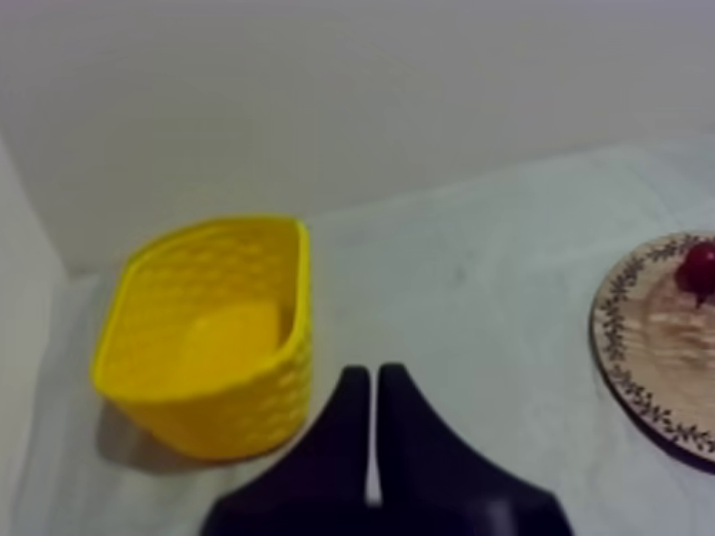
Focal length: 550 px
The basket at (216, 335) sits 59.5 cm from the camera.
Measured from the camera, the spot at pixel (545, 126) is 74.3 cm away.
The spot at pixel (296, 364) has a depth from the camera of 41.9 cm.
From the viewpoint of this photo, the spot at pixel (214, 205) is 72.2 cm away.
Looking at the spot at pixel (224, 471) and the spot at pixel (433, 270), the one further back is the spot at pixel (433, 270).
